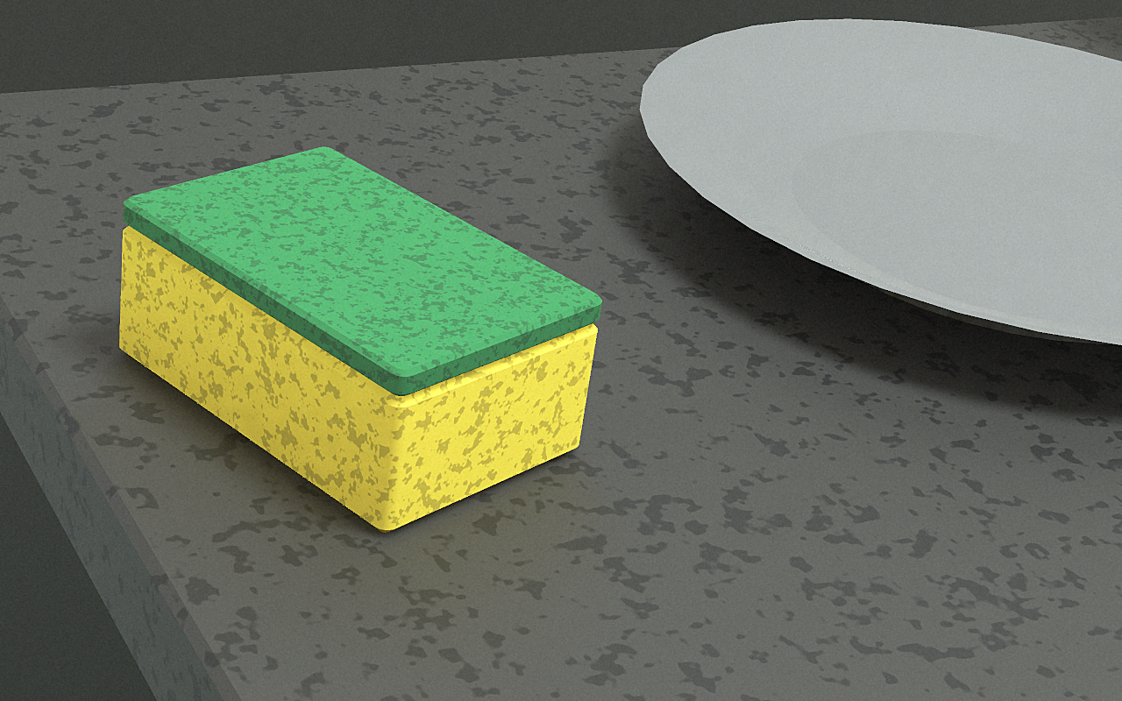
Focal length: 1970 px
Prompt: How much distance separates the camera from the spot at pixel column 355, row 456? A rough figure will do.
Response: In camera coordinates, the spot at pixel column 355, row 456 has a depth of 0.40 metres.

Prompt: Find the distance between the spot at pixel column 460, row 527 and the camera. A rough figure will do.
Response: From where the picture was taken, the spot at pixel column 460, row 527 is about 0.41 metres away.

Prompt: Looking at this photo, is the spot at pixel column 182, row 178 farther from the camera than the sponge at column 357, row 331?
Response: Yes.

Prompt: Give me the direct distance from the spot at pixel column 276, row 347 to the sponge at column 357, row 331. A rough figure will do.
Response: Going straight from the spot at pixel column 276, row 347 to the sponge at column 357, row 331 covers 0.02 metres.

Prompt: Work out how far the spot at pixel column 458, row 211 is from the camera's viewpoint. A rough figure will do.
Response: The distance from the camera to the spot at pixel column 458, row 211 comes out to 0.54 metres.

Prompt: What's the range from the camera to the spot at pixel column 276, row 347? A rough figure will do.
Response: The depth at the spot at pixel column 276, row 347 is 0.41 metres.

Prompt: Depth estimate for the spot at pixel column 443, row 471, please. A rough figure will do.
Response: The depth at the spot at pixel column 443, row 471 is 0.40 metres.

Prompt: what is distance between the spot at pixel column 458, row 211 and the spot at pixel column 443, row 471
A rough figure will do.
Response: The estimated distance from the spot at pixel column 443, row 471 to the spot at pixel column 458, row 211 is 0.15 metres.

